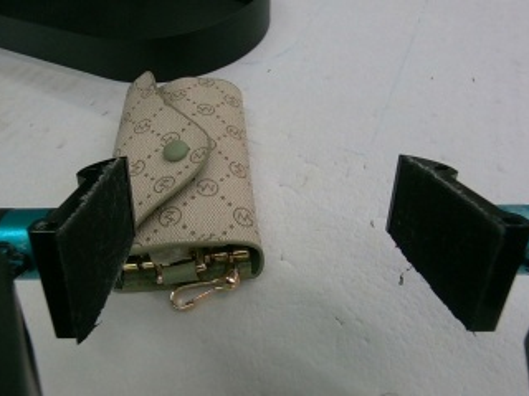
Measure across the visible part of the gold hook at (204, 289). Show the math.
Physical size ≈ 2.7 cm
Endpoints: (173, 302), (239, 276)
Size in the image = √((239 - 173)² + (302 - 276)²) = 71 px
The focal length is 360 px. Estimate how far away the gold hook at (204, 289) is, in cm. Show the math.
Distance from the camera = focal length × physical size / size in the image = 360 × 2.7 / 71 = 13.7 cm
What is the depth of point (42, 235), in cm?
6.7
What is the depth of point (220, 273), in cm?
13.5
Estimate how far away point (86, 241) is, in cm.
7.7
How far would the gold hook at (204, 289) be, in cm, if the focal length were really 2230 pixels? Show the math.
Distance from the camera = focal length × physical size / size in the image = 2230 × 2.7 / 71 = 84.8 cm
